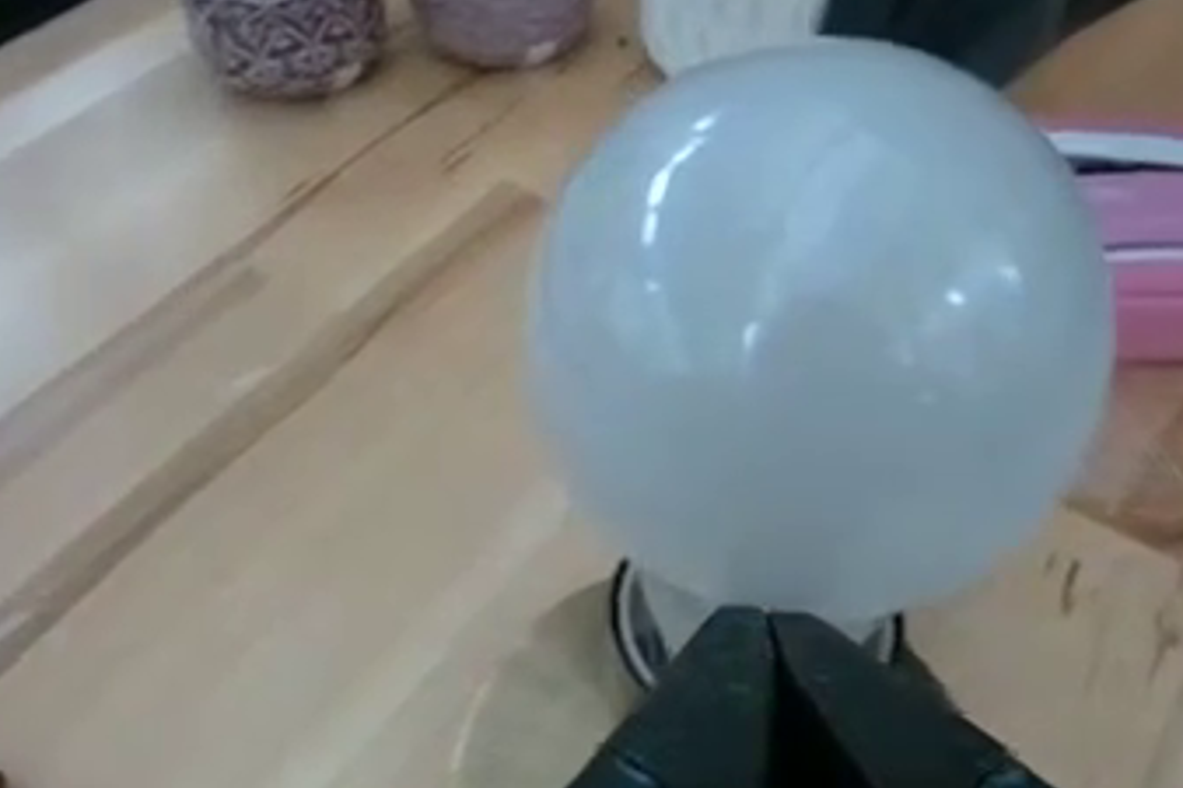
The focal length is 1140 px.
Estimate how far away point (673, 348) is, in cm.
10.6
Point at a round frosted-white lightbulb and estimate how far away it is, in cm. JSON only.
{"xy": [817, 309], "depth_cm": 10.2}
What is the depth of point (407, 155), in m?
0.343
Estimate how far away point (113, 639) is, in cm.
23.7
